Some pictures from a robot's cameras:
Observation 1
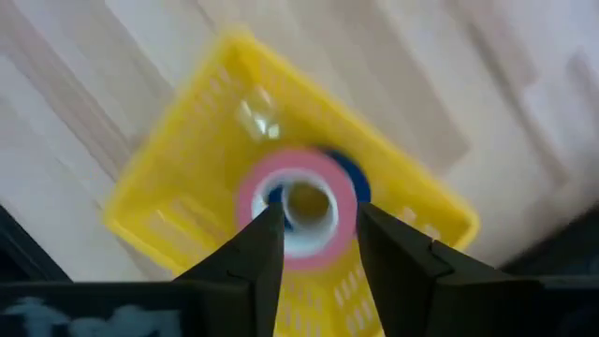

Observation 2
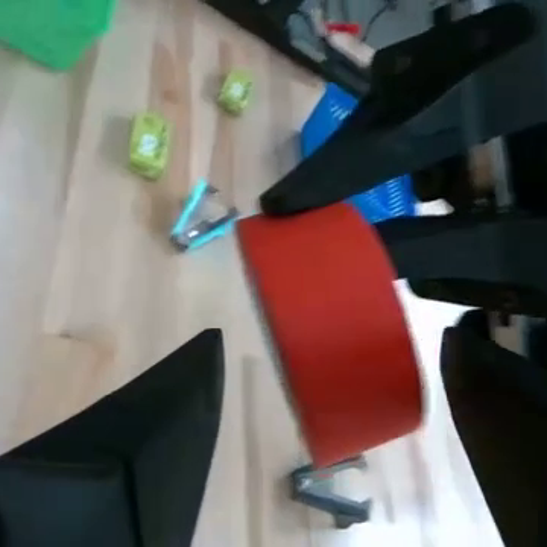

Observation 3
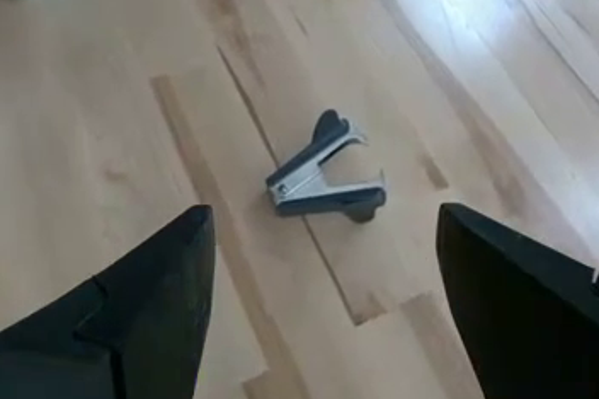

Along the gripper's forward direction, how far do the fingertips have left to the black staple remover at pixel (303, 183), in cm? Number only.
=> 14.7
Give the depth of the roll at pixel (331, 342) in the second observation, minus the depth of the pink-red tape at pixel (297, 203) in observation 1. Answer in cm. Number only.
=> -9.9
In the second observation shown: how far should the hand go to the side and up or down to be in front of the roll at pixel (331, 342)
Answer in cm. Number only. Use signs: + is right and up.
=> [-0.4, 0.7]
